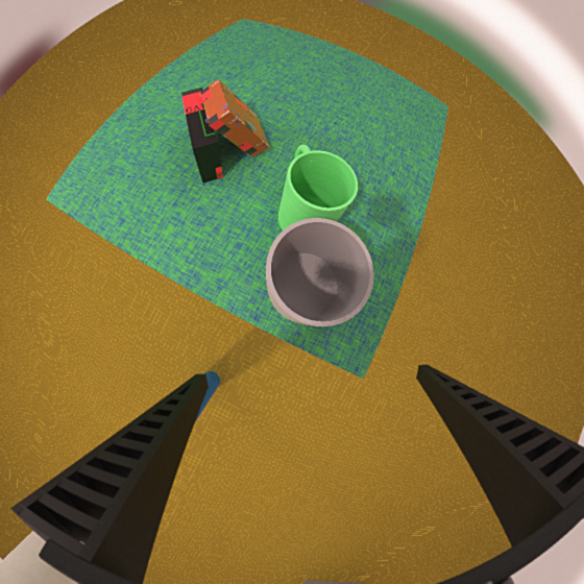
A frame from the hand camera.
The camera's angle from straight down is 12°.
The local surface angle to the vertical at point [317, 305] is 90°.
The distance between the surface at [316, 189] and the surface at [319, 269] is 11.4 centimeters.
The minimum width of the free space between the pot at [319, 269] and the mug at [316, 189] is 0.6 centimeters.
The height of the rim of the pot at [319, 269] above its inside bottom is 9.3 centimeters.
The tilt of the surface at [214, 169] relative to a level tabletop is 90°.
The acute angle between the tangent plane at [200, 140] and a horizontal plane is 1°.
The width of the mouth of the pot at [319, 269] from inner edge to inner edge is 10.1 centimeters.
